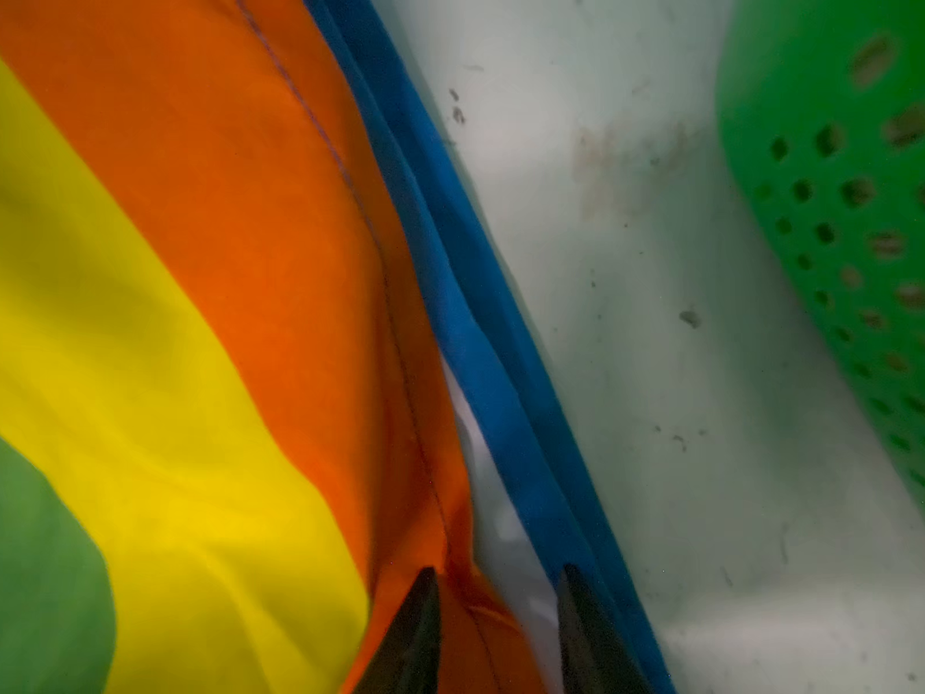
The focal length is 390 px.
> how far left right up down to get on the orange leg hem seen at column 458, row 601
Measure in centimeters. Tell me briefly.
About 0.8 centimeters left and 0.9 centimeters down.
